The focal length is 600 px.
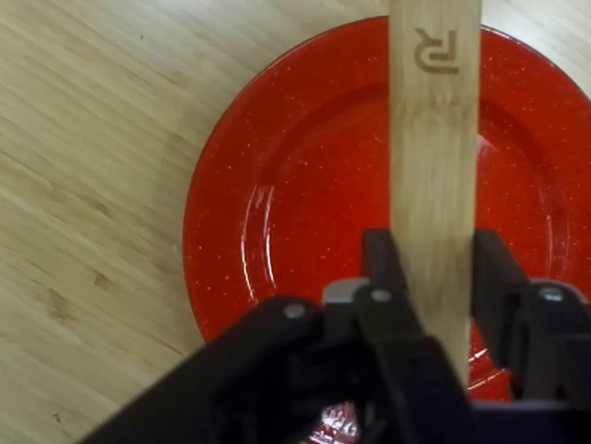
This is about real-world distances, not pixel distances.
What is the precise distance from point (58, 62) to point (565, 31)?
0.299 m

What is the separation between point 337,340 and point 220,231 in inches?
9.09

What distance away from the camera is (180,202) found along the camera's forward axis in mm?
363

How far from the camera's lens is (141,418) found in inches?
3.64

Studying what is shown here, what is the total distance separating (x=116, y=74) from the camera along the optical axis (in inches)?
13.92

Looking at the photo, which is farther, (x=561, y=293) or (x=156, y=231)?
(x=156, y=231)

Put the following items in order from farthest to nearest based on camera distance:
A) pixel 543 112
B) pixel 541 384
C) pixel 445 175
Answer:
pixel 543 112, pixel 445 175, pixel 541 384

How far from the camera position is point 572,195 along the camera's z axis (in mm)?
344

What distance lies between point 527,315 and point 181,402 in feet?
0.236

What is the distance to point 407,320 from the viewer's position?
0.117m

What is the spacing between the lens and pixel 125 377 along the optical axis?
1.235ft

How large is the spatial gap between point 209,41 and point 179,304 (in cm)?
15.7

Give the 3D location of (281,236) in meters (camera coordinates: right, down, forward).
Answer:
(-0.008, 0.009, 0.360)

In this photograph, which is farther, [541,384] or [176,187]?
[176,187]

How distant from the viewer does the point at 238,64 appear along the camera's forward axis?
0.352m

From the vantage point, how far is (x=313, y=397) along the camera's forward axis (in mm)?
122

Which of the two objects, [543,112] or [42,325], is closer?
[543,112]

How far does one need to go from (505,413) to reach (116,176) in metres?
0.305

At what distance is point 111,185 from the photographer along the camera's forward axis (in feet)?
1.186

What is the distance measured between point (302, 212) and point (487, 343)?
21.4cm

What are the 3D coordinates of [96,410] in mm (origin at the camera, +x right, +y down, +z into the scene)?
(-121, 115, 379)

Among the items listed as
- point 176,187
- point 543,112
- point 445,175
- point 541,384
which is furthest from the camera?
point 176,187

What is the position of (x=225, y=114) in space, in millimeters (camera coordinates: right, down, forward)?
(-38, -59, 328)
